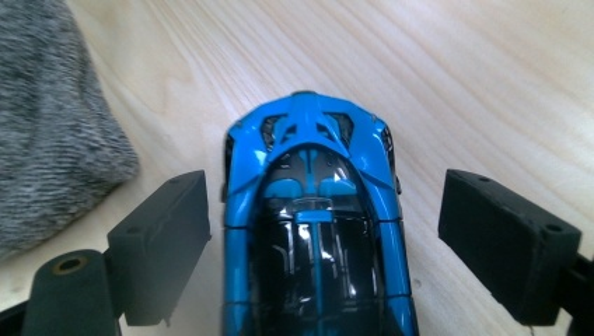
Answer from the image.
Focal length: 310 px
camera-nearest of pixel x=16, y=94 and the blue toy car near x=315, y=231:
the blue toy car near x=315, y=231
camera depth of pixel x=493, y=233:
2.9 inches
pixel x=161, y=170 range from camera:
5.6 inches
